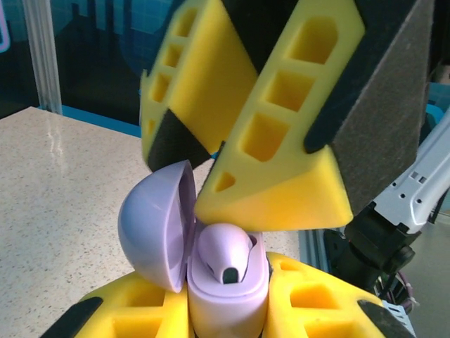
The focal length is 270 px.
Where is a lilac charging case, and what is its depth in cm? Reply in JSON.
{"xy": [228, 296], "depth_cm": 5.9}
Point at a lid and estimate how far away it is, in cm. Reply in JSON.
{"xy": [151, 226], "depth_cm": 6.2}
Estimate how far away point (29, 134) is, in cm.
60.3
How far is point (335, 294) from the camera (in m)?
0.063
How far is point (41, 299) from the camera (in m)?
0.332
